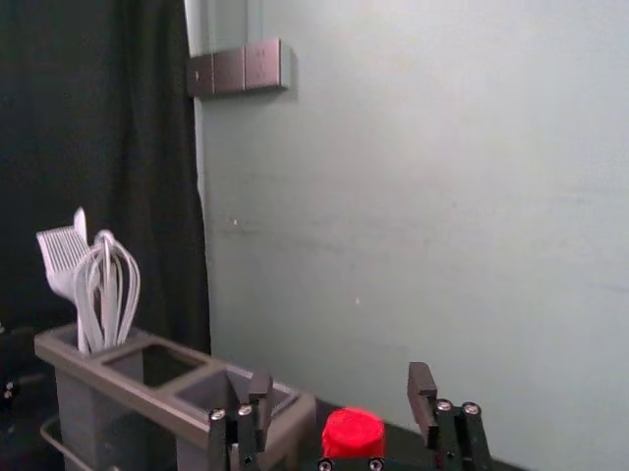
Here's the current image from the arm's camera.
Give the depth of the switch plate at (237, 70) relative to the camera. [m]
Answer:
roughly 0.82m
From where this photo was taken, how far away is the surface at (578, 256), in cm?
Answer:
roughly 60cm
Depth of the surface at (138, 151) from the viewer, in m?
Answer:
roughly 0.87m
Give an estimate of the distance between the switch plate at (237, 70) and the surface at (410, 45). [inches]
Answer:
roughly 14in
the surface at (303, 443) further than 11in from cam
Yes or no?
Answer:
no
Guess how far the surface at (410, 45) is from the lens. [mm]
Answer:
roughly 680mm
